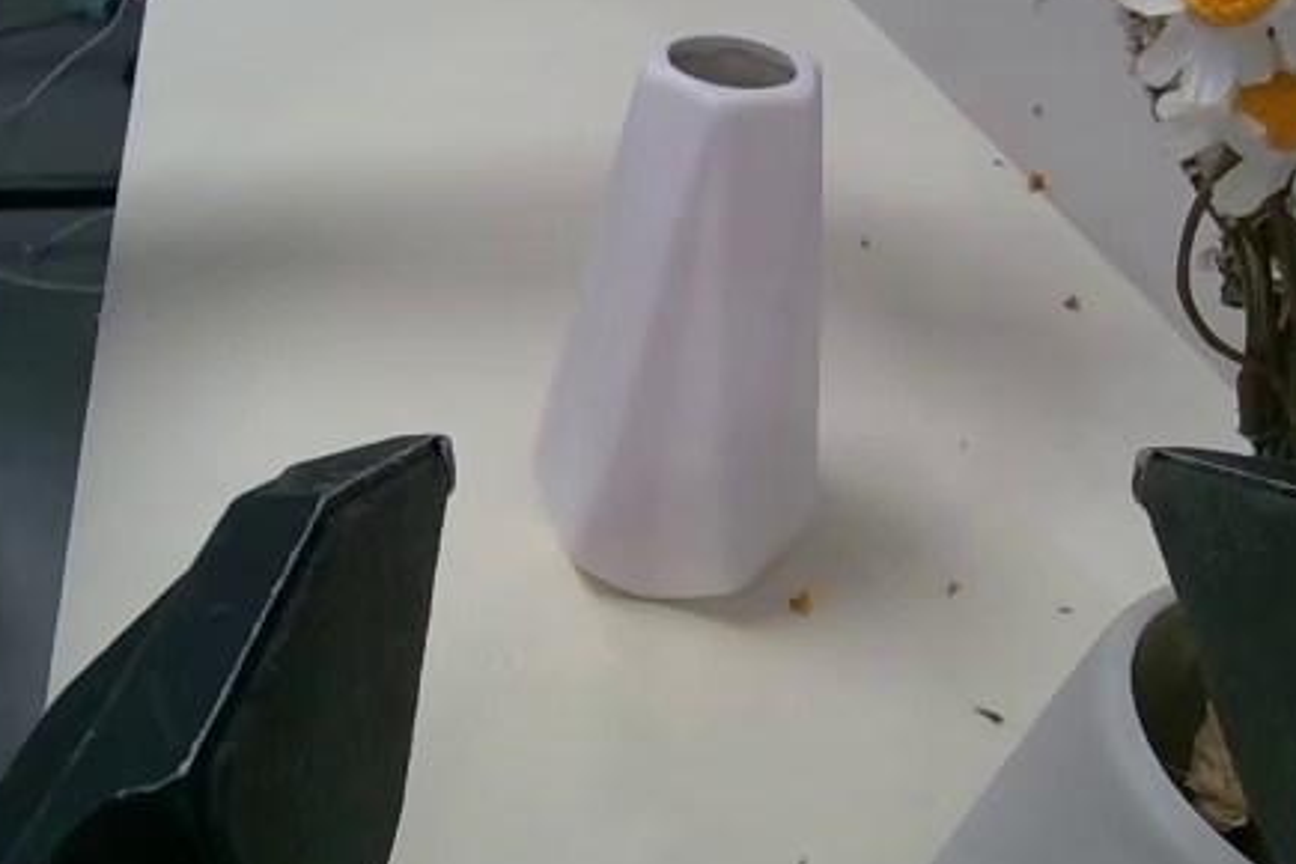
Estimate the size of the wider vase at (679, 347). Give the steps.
True size ≈ 14.6 cm
Endpoints: (675, 597), (685, 40)
Apparent size = √((685 − 675)² + (597 − 40)²) = 557 px
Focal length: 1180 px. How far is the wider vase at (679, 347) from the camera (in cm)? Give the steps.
Distance from the camera = focal length × true size / apparent size = 1180 × 14.6 / 557 = 30.9 cm
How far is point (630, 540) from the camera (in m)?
0.309
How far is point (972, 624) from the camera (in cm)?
34.9
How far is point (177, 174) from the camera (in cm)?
48.0
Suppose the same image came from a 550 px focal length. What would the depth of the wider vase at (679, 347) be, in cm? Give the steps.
Distance from the camera = focal length × true size / apparent size = 550 × 14.6 / 557 = 14.4 cm
